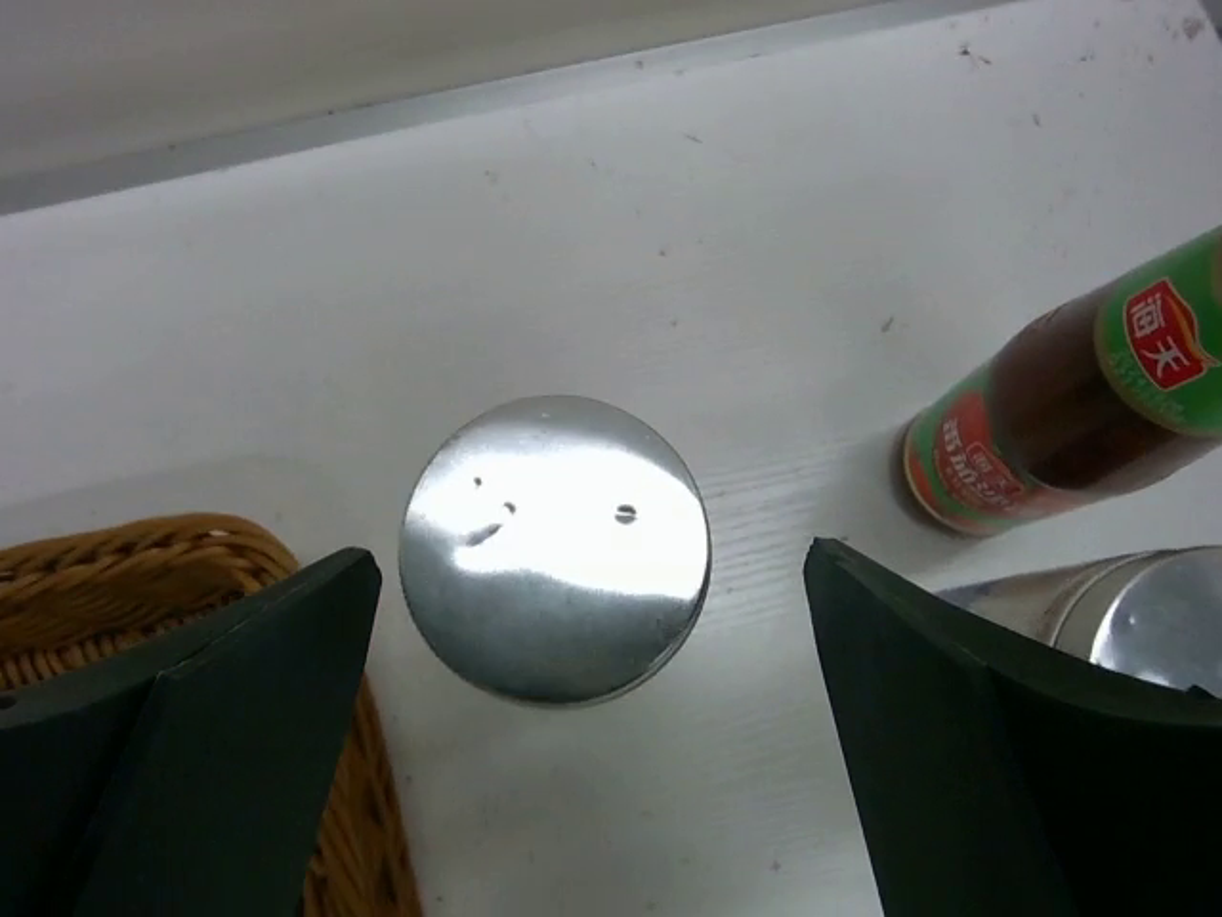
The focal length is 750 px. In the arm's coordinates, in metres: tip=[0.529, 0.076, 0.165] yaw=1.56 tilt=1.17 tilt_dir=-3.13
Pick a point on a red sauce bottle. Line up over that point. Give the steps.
Red sauce bottle: pixel (1070, 392)
Spot straight below the gripper: (589, 562)
Offset right in the image: about 0.115 m
Offset up in the image: about 0.043 m
Image right, in the arm's axes = (cos(yaw), sin(yaw)) = (cos(1.56), sin(1.56)) = (0.011, 1.000)
Image up, in the arm's axes = (-sin(yaw), cos(yaw)) = (-1.000, 0.011)
Move = offset right * image right + offset up * image up = 0.115 * (0.011, 1.000) + 0.043 * (-1.000, 0.011) = (-0.042, 0.115) m
Target = tip + move = (0.529, 0.076) + (-0.042, 0.115) = (0.487, 0.191) m
Distance to move = sqrt((-0.042)^2 + 0.115^2) = 0.122 m
Already lined up (within 0.02 m)? 0.122 >= 0.02, so no
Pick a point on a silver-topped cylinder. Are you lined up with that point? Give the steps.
Silver-topped cylinder: pixel (554, 549)
Spot straight below the gripper: (589, 562)
Offset right in the image: about -0.006 m
Offset up in the image: about 0.000 m
Image right, in the arm's axes = (cos(yaw), sin(yaw)) = (cos(1.56), sin(1.56)) = (0.011, 1.000)
Image up, in the arm's axes = (-sin(yaw), cos(yaw)) = (-1.000, 0.011)
Move = offset right * image right + offset up * image up = -0.006 * (0.011, 1.000) + 0.000 * (-1.000, 0.011) = (0.000, -0.006) m
Target = tip + move = (0.529, 0.076) + (0.000, -0.006) = (0.529, 0.070) m
Distance to move = sqrt(0.000^2 + (-0.006)^2) = 0.006 m
Lined up (within 0.02 m)? 0.006 < 0.02, so yes
